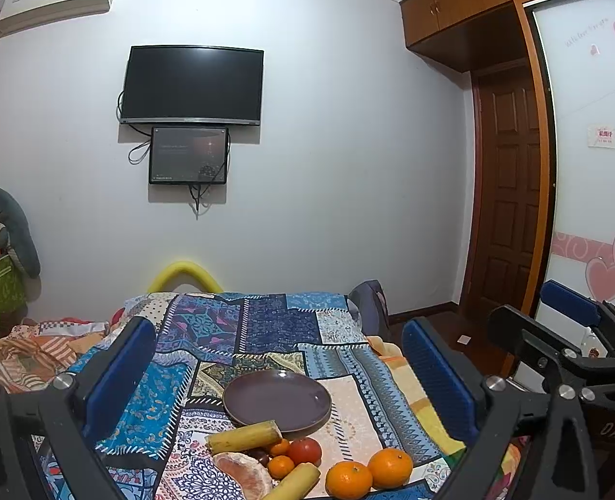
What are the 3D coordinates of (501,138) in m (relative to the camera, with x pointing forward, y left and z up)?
(1.749, -1.465, 0.789)

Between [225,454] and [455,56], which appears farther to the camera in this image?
[455,56]

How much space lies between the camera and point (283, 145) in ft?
5.06

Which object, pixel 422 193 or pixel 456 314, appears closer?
pixel 422 193

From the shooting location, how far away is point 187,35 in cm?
120.6

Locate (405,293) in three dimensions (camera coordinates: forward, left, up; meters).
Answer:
(2.097, -0.729, -0.325)

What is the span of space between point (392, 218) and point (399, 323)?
2.637 ft

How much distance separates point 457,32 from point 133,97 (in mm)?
1934

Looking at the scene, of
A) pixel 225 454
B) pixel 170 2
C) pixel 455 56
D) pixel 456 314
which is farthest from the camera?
pixel 456 314

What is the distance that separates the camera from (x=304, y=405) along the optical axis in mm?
494

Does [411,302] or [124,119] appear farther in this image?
[411,302]

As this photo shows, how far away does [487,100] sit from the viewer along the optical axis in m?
1.79

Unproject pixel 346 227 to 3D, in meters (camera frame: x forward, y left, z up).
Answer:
(1.784, -0.237, 0.137)

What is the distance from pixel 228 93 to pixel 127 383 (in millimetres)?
1525

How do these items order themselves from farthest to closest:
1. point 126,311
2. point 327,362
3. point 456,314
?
point 456,314, point 126,311, point 327,362

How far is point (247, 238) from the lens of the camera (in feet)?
5.16

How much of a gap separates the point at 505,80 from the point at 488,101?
0.24 metres

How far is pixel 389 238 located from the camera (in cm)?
192.9

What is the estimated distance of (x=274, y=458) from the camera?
1.116 ft

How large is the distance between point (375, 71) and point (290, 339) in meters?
1.73

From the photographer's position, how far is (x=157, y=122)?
3.975ft

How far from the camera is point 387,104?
1729 mm

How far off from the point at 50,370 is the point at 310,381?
777 millimetres
